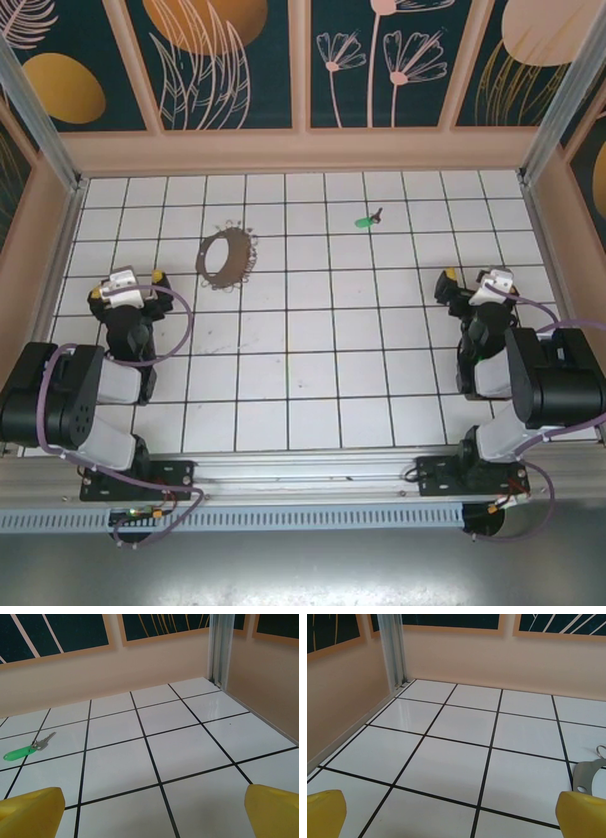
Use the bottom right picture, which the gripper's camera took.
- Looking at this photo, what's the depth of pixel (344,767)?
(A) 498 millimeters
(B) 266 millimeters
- (B)
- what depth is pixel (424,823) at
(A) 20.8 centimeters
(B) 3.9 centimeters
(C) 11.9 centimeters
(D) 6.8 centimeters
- (A)
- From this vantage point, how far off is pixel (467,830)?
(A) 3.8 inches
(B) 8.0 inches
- (B)
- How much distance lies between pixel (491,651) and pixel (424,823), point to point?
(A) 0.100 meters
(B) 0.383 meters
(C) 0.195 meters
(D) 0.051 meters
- (B)
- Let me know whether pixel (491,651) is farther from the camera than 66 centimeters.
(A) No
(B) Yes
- (A)
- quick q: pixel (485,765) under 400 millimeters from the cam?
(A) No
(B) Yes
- (B)
